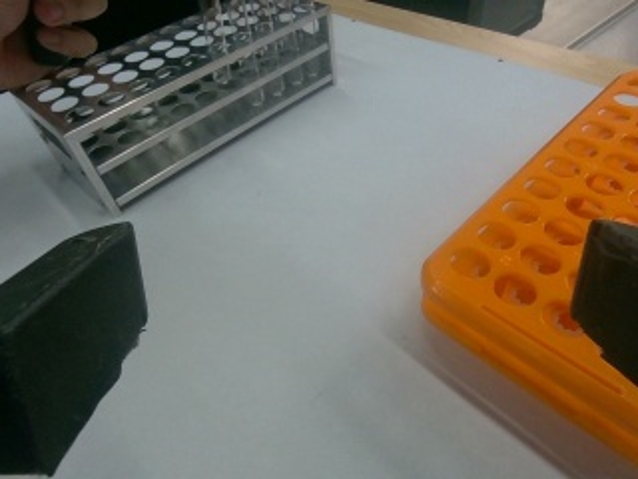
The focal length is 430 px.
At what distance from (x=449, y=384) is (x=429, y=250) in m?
0.087

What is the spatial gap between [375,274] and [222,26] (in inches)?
9.96

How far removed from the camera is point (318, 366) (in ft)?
0.737

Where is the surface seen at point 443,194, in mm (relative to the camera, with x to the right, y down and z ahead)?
(88, -31, 303)

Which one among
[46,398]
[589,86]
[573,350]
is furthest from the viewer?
[589,86]

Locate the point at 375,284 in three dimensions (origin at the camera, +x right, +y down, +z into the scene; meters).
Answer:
(0.034, 0.027, 0.257)

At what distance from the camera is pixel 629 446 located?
164mm

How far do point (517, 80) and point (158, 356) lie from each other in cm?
37.8

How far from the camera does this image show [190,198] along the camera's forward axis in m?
0.331

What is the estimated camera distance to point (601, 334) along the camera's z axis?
0.079 m

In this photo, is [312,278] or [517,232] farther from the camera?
[312,278]

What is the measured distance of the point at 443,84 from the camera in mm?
405

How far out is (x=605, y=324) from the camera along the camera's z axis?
0.078m

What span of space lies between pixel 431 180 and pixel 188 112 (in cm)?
19.1

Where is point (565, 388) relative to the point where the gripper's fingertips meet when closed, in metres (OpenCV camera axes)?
(0.087, 0.053, 0.058)

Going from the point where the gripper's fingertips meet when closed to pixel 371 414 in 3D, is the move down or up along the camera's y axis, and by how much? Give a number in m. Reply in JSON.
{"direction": "down", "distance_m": 0.076}

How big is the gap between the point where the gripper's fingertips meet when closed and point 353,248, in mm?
166

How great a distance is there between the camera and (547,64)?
1.475 feet

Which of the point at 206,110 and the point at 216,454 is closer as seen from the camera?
the point at 216,454

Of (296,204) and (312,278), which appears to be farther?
(296,204)

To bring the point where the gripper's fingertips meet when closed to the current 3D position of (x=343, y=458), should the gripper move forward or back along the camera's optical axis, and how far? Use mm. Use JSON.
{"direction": "forward", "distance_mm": 80}

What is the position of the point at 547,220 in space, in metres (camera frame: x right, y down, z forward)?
(0.112, -0.009, 0.210)

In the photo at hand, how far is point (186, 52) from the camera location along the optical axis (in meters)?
0.338

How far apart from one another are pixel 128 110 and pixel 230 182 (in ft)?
0.283

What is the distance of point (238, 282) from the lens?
0.270 meters

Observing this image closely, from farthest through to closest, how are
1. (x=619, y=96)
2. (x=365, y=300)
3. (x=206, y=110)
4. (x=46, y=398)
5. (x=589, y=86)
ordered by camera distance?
(x=589, y=86) > (x=206, y=110) > (x=619, y=96) > (x=365, y=300) > (x=46, y=398)

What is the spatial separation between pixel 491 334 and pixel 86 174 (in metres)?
0.272
